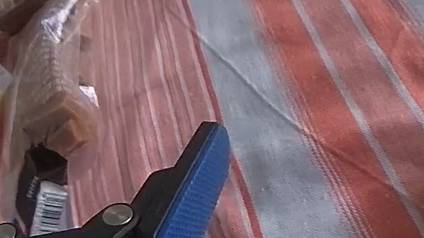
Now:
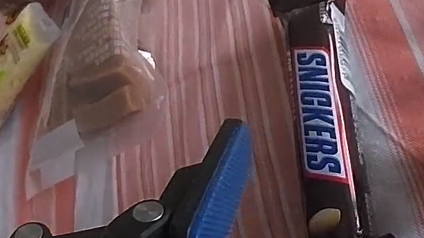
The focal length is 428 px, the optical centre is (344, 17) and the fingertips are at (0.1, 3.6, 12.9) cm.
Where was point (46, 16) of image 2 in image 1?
out of view
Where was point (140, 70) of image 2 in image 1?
[82, 103]
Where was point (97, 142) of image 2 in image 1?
[52, 174]
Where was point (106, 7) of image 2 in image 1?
[47, 50]
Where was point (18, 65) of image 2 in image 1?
out of view
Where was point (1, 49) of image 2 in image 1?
out of view
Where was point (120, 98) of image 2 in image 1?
[67, 131]
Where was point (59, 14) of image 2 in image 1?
[10, 62]
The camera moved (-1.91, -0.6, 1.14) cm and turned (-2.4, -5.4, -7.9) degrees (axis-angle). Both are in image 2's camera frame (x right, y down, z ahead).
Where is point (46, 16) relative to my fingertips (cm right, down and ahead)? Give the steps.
In image 1: out of view, so can't triangulate
Depth by eye ≈ 19.0 cm
Right of the camera ≈ -16.1 cm
Down from the camera ≈ 0.0 cm
From the fingertips = (right, down, depth) - fingertips = (-16.1, 0.0, 19.0) - (0.1, 3.6, 12.9) = (-16.2, -3.6, 6.1) cm
Between the fingers? no
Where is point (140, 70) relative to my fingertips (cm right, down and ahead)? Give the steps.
In image 1: (82, 103)
Lens distortion: too large to triangulate
Depth by eye ≈ 15.4 cm
Right of the camera ≈ -8.0 cm
Down from the camera ≈ 2.1 cm
From the fingertips = (right, down, depth) - fingertips = (-8.0, 2.1, 15.4) - (0.1, 3.6, 12.9) = (-8.1, -1.5, 2.5) cm
Between the fingers? no
